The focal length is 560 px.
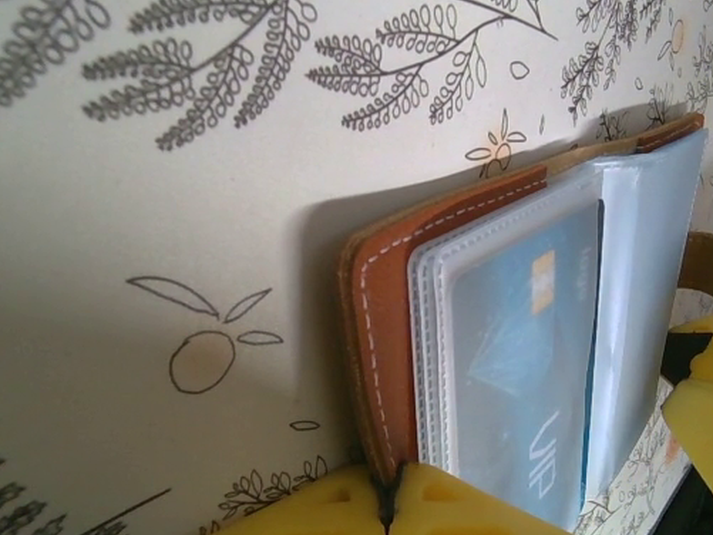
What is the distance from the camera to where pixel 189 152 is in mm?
60

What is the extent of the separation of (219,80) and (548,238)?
6.6cm

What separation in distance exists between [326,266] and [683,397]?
0.141 m

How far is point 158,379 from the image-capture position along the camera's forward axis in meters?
0.062

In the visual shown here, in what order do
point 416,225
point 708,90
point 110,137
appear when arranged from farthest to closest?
point 708,90, point 416,225, point 110,137

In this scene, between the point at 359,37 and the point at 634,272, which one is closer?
the point at 359,37

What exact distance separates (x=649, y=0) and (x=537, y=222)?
0.082 meters

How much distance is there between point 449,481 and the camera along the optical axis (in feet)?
0.265

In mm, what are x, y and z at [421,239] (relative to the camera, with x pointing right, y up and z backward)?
(9, 4, -80)

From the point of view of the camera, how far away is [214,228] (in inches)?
2.51

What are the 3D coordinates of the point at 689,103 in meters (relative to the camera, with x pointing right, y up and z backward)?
(0.107, 0.053, -0.176)

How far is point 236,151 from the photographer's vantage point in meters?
0.064

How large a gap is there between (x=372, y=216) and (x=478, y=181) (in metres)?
0.027

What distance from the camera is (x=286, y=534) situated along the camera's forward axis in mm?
68

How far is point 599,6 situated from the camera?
0.118 meters

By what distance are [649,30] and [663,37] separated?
0.035 feet

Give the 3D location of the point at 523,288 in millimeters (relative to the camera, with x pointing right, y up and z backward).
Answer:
(30, -4, -97)

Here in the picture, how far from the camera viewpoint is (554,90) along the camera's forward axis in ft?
0.367

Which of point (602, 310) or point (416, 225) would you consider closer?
point (416, 225)

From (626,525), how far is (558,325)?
0.189m

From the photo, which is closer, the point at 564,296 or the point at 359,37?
the point at 359,37

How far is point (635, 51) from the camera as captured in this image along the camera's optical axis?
0.449 ft

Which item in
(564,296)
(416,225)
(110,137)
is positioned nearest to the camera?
(110,137)
